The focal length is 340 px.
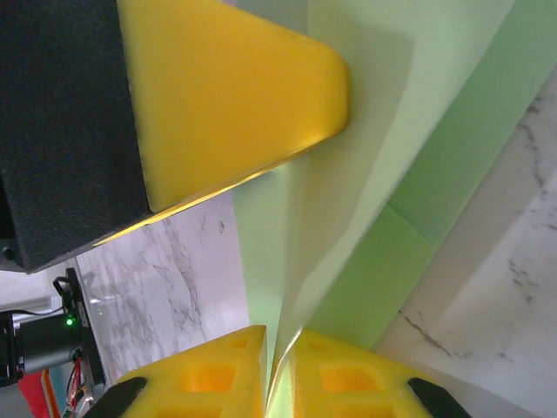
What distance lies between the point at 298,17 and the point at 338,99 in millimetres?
42

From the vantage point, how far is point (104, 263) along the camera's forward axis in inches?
12.49

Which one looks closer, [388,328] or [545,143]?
[545,143]

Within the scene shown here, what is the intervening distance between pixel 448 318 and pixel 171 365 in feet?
0.182

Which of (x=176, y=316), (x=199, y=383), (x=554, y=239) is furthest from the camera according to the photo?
(x=176, y=316)

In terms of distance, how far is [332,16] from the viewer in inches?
2.96

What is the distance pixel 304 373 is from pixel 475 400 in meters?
0.032

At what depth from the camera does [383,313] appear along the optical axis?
0.077 m

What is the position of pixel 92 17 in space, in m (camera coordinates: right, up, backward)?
(-0.026, 0.027, -0.047)

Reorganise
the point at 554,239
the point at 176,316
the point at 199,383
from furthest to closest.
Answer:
the point at 176,316
the point at 199,383
the point at 554,239

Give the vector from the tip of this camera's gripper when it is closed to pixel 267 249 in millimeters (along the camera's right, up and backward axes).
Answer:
(-4, 24, -18)

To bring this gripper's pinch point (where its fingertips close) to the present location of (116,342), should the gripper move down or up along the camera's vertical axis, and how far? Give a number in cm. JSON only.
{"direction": "down", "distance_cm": 8.1}

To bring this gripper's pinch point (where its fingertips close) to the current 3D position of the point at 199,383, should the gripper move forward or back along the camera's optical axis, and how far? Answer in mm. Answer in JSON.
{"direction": "back", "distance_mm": 21}

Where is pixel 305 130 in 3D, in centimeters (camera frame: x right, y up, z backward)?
(0.5, 1.4, -6.0)

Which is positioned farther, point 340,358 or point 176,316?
point 176,316

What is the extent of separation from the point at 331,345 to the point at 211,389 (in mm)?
28

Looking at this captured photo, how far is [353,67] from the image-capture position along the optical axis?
0.237 feet

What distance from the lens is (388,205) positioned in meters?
0.074

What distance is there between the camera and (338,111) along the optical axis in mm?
64

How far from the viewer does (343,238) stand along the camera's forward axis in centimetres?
8.2

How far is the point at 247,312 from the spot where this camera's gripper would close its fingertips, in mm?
33

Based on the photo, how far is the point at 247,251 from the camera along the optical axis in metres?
0.121

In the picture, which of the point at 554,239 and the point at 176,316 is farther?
the point at 176,316

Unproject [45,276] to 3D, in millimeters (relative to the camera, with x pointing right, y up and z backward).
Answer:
(-468, -130, -683)

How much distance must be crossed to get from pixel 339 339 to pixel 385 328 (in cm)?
1.5

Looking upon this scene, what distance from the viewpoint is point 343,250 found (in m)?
0.082

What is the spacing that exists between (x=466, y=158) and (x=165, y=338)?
0.187 m
